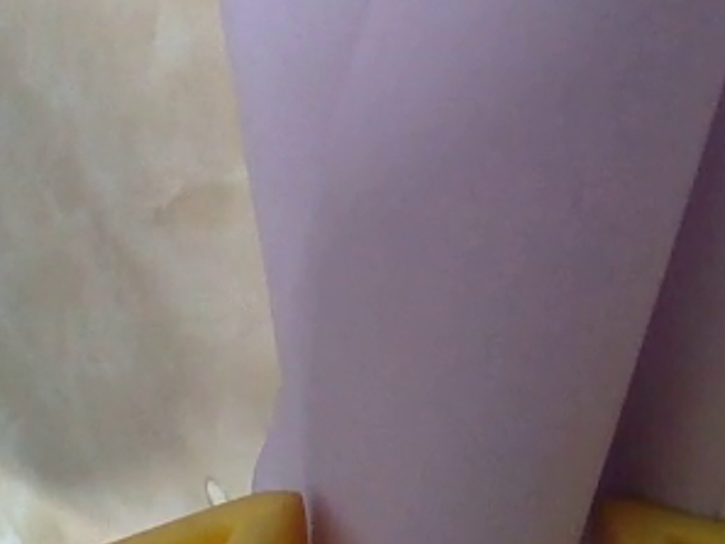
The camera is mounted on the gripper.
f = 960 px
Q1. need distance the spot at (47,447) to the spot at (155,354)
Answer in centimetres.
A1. approx 5.8cm

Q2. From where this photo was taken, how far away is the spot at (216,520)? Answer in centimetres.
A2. Looks like 8.7cm.

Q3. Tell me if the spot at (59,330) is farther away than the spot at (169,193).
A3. yes

